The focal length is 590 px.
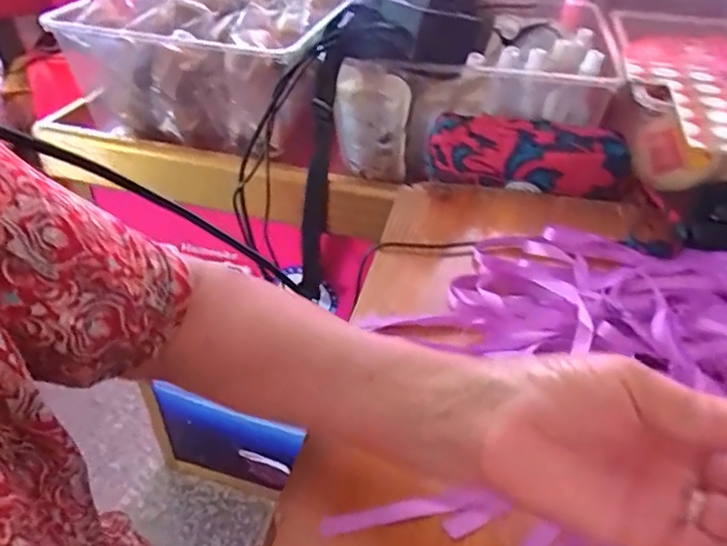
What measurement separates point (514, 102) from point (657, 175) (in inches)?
6.11

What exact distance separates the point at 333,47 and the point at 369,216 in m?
0.172

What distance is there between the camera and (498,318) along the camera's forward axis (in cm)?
40.8

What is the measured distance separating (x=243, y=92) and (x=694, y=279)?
19.02 inches

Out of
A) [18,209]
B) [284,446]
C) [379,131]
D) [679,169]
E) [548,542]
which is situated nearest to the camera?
[18,209]

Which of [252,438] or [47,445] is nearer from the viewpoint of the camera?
[47,445]

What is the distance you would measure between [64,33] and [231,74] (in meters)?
0.196

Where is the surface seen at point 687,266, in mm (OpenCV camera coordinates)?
(236, -5, 428)

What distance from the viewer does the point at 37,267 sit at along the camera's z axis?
24.6 cm

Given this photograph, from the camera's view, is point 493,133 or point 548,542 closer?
point 548,542

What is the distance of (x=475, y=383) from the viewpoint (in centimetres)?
26.3

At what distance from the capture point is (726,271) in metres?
0.421

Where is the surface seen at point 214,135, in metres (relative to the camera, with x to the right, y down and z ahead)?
(-0.186, -0.172, 0.734)

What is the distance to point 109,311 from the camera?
28.3 centimetres

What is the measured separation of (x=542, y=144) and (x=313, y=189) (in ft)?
0.783

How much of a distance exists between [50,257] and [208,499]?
3.239 feet

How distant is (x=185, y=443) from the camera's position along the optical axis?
1080 millimetres

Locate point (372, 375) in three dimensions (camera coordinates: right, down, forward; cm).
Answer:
(0.4, 5.0, 28.6)

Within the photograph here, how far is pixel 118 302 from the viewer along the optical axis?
0.288 metres

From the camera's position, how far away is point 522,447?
246 mm

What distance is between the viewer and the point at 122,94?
27.36 inches

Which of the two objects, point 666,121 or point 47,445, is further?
point 666,121

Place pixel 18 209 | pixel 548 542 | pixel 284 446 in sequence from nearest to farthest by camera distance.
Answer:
1. pixel 18 209
2. pixel 548 542
3. pixel 284 446
